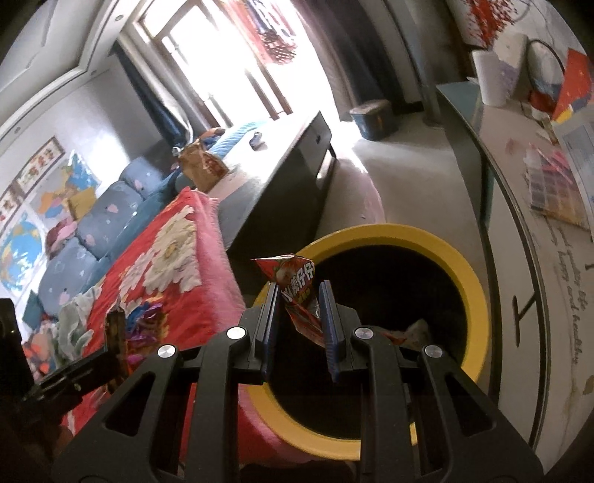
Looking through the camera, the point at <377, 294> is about 33.0 centimeters away.
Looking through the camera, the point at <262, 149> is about 114.3 centimeters away.
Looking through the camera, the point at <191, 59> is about 189.1 centimeters away.
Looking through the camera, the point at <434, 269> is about 22.4 centimeters away.
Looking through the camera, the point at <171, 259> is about 36.6 centimeters away.
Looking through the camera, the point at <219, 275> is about 35.0 centimeters away.
